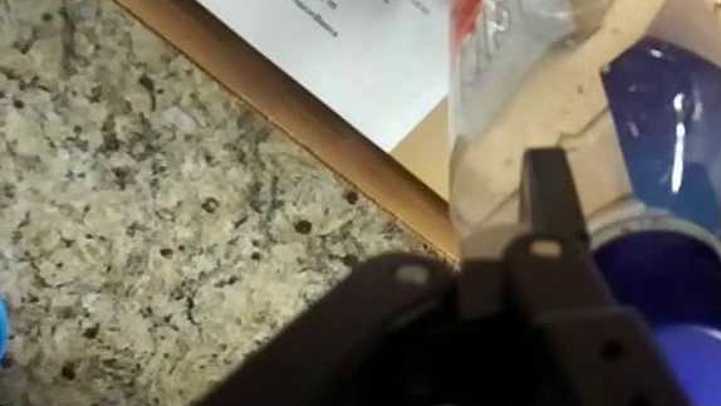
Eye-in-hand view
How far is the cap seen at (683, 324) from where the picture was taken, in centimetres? 13.8 cm.
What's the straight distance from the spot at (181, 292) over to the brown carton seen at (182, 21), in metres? Just about 0.132 m.
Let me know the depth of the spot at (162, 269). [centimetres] Estimated at 39.3 cm.
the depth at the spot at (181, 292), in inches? 15.7 in or so.
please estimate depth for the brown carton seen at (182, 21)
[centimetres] Looks like 30.9 cm.
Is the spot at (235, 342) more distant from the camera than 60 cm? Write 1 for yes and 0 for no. 0
